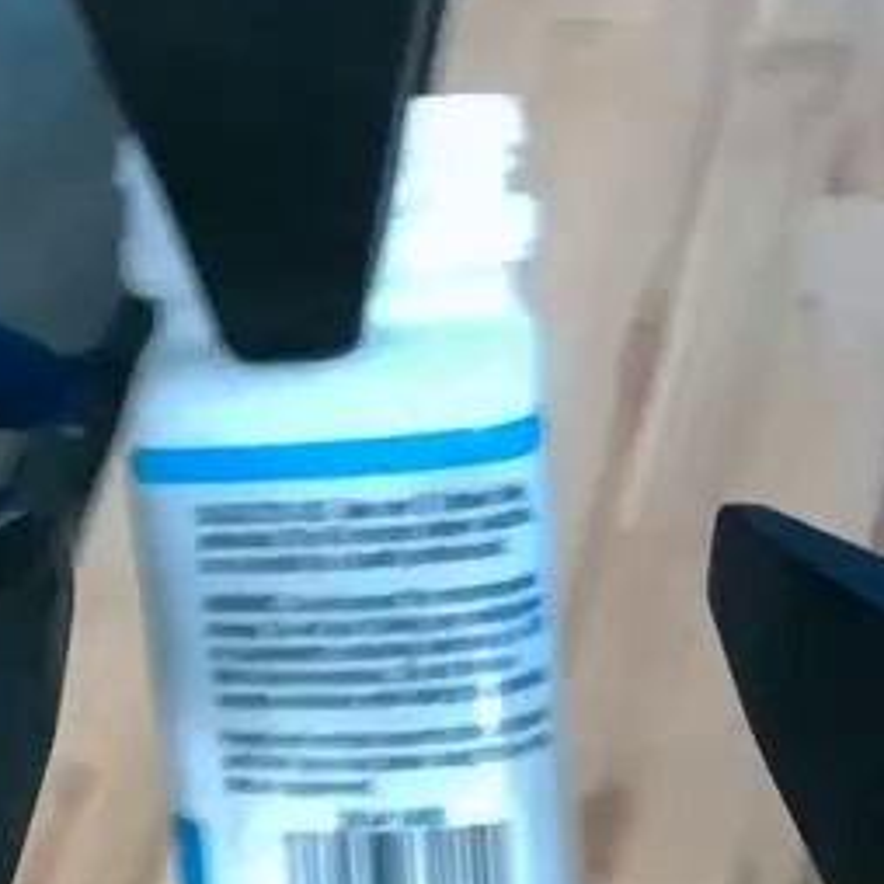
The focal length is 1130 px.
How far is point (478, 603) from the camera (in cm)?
9.1
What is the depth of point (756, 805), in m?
0.38
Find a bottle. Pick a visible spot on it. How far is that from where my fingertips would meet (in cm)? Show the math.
Where the fingertips would meet: pixel (409, 554), depth ≈ 10.9 cm
Bottle: pixel (335, 478), depth ≈ 9.2 cm
Ahead = object depth - fingertip depth = 9.2 - 10.9 = -1.7 cm
Right of the fingertips ≈ -0.8 cm
Down from the fingertips ≈ -0.9 cm
Straight-line distance = √(ahead² + right² + down²) = √((-1.7)² + (-0.8)² + (-0.9)²) = 2.1 cm
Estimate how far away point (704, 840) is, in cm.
38.3
